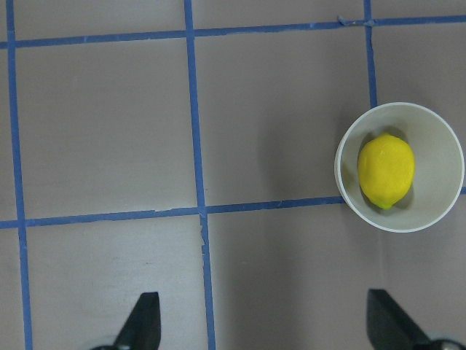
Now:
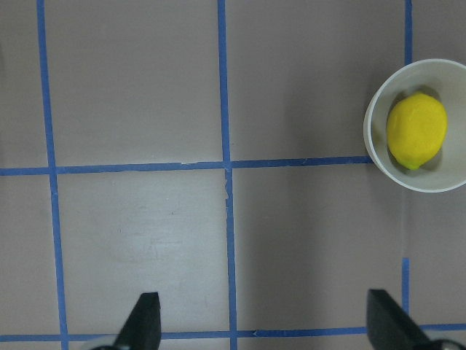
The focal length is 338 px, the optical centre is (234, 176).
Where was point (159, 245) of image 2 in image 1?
[133, 297]
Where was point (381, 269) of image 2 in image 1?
[364, 311]
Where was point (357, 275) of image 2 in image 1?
[340, 318]
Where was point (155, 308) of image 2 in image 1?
on the gripper
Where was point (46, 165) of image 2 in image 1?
[14, 218]
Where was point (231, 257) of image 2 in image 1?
[209, 306]
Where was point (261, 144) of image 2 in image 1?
[236, 188]
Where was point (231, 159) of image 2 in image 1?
[206, 204]
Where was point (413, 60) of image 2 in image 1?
[378, 102]
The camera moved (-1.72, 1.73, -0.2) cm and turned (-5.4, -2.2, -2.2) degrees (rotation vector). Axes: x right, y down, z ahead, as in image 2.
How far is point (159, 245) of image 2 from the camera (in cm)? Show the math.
Match in image 1: (133, 297)
Lens distortion: small
With the camera's turn undone = (133, 297) rotated by (5.4, 2.2, 2.2) degrees = (146, 258)
Shift in x = 146 - 159 = -13 px
Pixels from centre = 146 - 234 = -88 px
Depth = (focal length × move right - pixels from centre × move ahead) / shift = (338 × (-1.72) - (-88) × (-0.2)) / (-13) = (-581.36 - 17.6) / (-13) = -598.96 / (-13) = 46.1 cm
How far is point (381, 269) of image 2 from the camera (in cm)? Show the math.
Match in image 1: (364, 311)
Lens distortion: small
With the camera's turn undone = (364, 311) rotated by (5.4, 2.2, 2.2) degrees = (370, 282)
Shift in y = 282 - 269 = 13 px
Pixels from centre = 282 - 176 = 106 px
Depth = (focal length × move down - pixels from centre × move ahead) / shift = (338 × 1.73 - 106 × (-0.2)) / 13 = (584.74 - (-21.2)) / 13 = 605.94 / 13 = 46.6 cm
